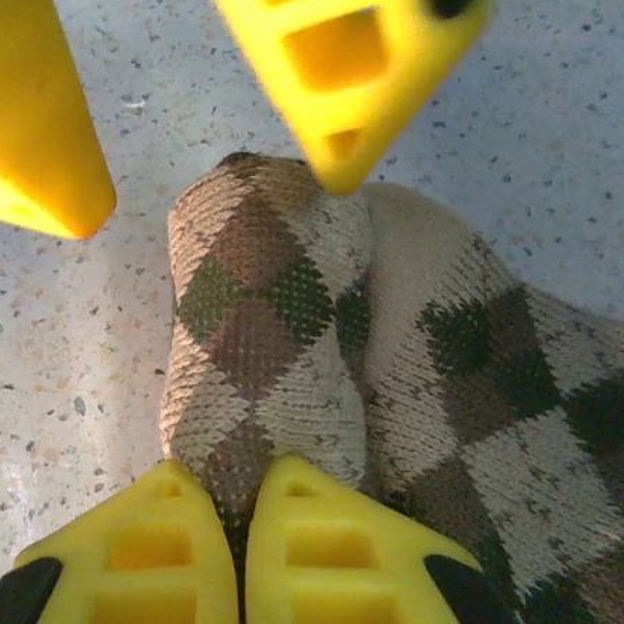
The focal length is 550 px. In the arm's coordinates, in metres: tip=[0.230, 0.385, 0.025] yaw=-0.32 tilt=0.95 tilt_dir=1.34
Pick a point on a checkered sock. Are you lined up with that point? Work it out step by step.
Checkered sock: at (268, 314)
Where the gripper would land if lowered straight down: (255, 511)
Error right in the image ≈ 0.006 m
Error up in the image ≈ 0.026 m
Image right, in the arm's axes = (cos(yaw), sin(yaw)) = (cos(-0.32), sin(-0.32)) = (0.949, -0.315)
Image up, in the arm's axes = (-sin(yaw), cos(yaw)) = (0.315, 0.949)
Move = error right * image right + error up * image up = 0.006 * (0.949, -0.315) + 0.026 * (0.315, 0.949) = (0.014, 0.023) m
New position = tip + move = (0.230, 0.385) + (0.014, 0.023) = (0.244, 0.408) m
Length of the move = sqrt(0.014^2 + 0.023^2) = 0.027 m
Lined up (within 0.02 m)? 0.027 >= 0.02, so no
